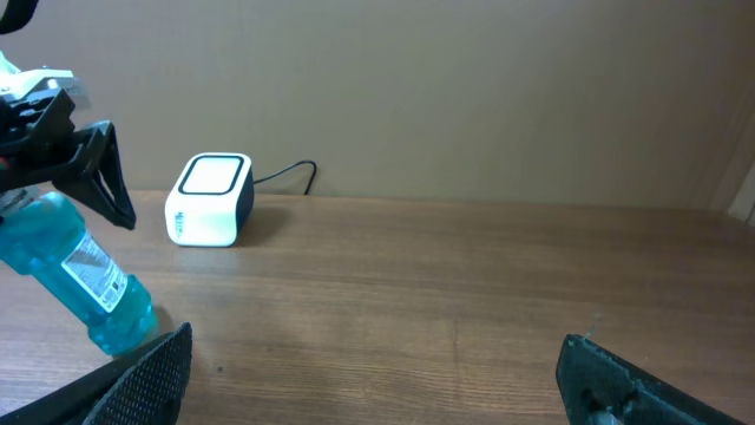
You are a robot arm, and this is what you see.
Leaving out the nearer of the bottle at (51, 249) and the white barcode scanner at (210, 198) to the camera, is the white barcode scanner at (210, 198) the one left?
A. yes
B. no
A

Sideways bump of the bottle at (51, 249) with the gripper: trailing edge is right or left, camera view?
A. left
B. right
B

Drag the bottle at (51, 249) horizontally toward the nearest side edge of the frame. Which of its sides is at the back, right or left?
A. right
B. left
A

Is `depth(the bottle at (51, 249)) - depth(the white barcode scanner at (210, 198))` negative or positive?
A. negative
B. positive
A

